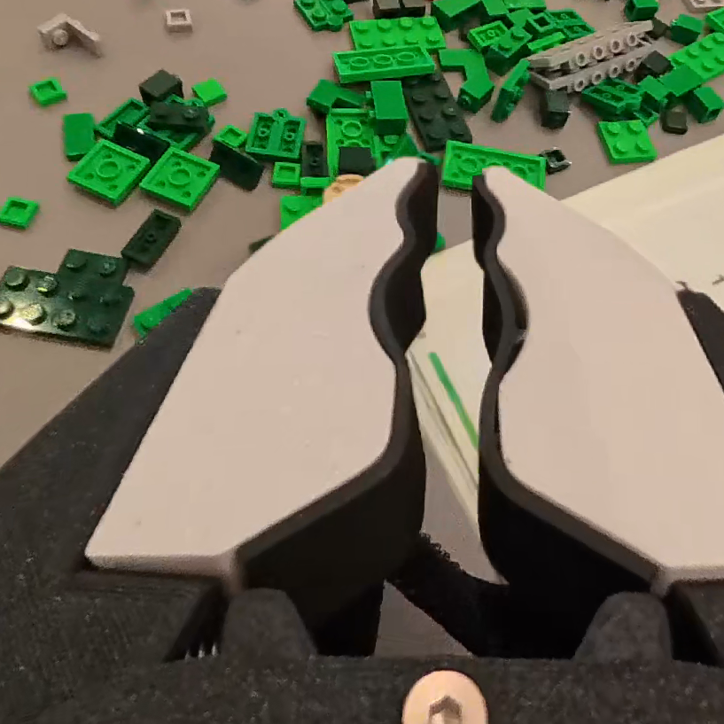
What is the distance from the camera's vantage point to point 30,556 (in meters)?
0.07

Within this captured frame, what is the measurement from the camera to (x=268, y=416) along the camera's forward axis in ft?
0.27

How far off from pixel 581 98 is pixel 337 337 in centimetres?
18.7

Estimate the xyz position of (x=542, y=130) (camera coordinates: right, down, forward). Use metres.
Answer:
(0.062, -0.080, 0.227)

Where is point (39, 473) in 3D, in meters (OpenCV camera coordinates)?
(-0.031, 0.010, 0.078)

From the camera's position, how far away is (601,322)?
0.287ft

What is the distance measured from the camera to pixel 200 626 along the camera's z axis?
0.221 ft

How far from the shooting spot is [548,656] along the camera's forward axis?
0.547 ft

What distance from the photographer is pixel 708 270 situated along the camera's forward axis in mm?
206

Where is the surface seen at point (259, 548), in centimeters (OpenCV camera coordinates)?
(-0.8, 1.5, 7.0)

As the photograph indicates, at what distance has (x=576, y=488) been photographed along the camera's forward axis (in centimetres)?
7.1

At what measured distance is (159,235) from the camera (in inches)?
7.90

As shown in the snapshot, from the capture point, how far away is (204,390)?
3.32 inches
